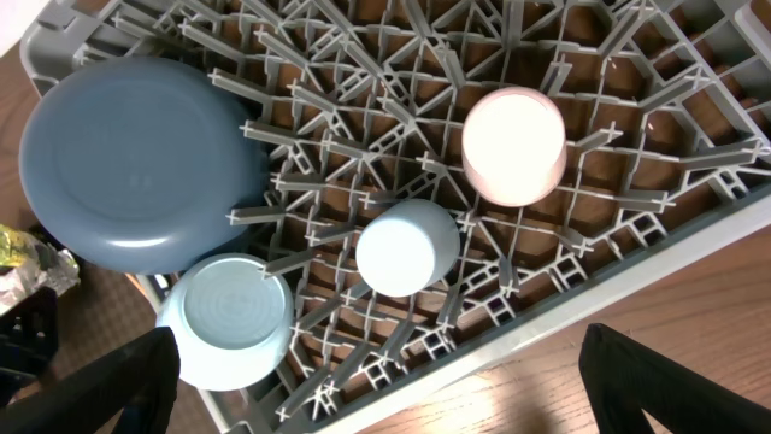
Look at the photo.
Compared with the jaws, is the pink cup near <515, 152> on the left or the right?
Answer: It's right for the pink cup near <515, 152>.
Compute the up-down displacement of the pink cup near <515, 152> from the gripper's pointing axis in the gripper frame. (in cm)
Answer: 1.0 centimetres up relative to the gripper axis.
How deep is the pink cup near <515, 152> relative to the fingertips, in the gripper's pointing direction? (in cm)
Answer: 15.1 centimetres along the approach axis.
